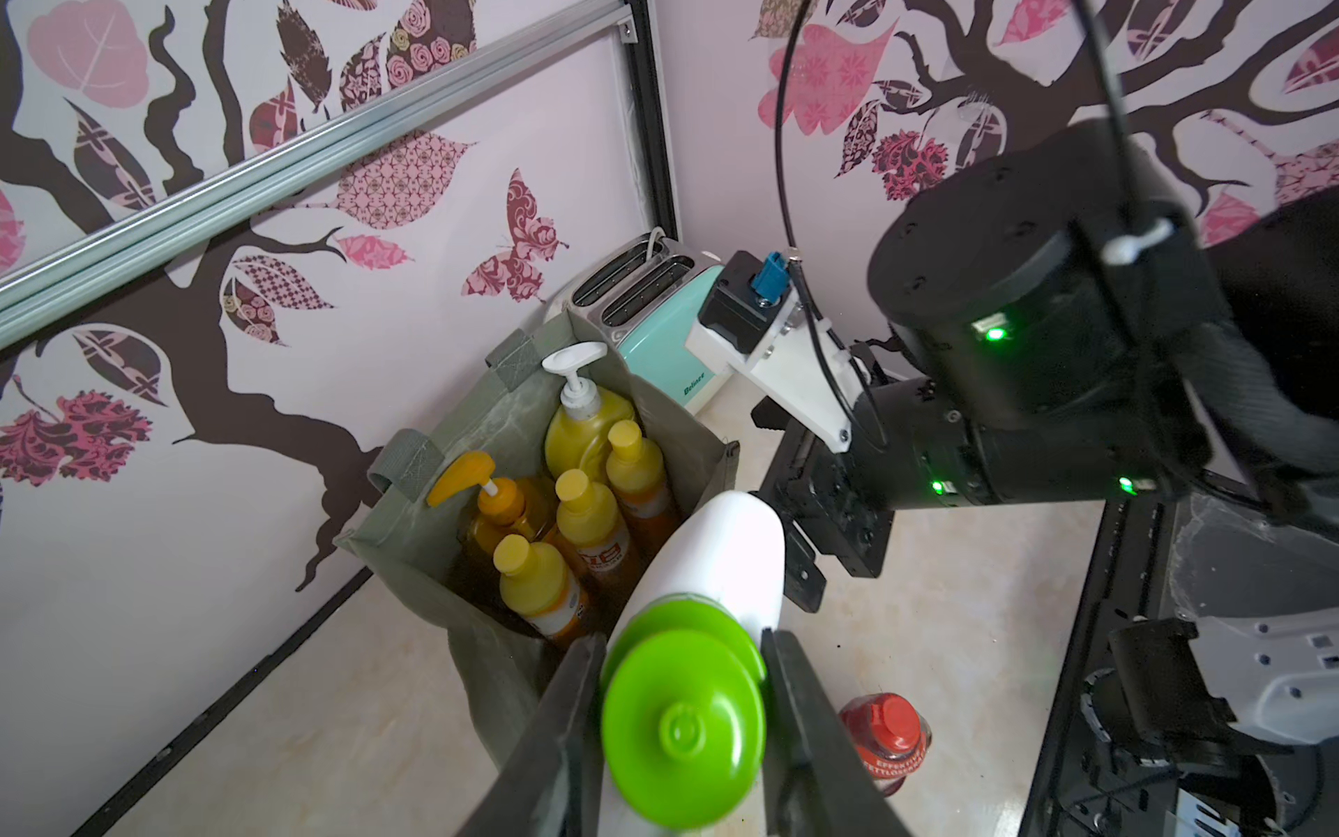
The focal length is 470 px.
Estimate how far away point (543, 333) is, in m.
0.421
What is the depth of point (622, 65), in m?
0.706
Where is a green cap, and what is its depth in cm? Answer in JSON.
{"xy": [681, 725], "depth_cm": 6.6}
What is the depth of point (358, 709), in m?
0.521
